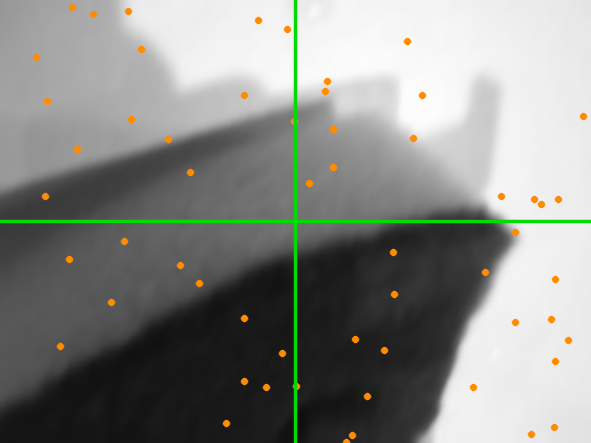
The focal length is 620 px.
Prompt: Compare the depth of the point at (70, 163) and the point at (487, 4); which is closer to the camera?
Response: point at (70, 163)

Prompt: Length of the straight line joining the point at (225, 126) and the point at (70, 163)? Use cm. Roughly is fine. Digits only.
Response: 2

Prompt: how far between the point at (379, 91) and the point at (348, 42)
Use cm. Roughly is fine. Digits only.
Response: 1

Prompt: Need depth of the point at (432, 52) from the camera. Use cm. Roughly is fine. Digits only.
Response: 10

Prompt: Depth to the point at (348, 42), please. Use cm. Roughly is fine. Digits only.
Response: 9

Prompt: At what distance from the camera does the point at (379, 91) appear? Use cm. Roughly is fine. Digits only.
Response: 9

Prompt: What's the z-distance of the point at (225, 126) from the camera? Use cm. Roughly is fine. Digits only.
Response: 8

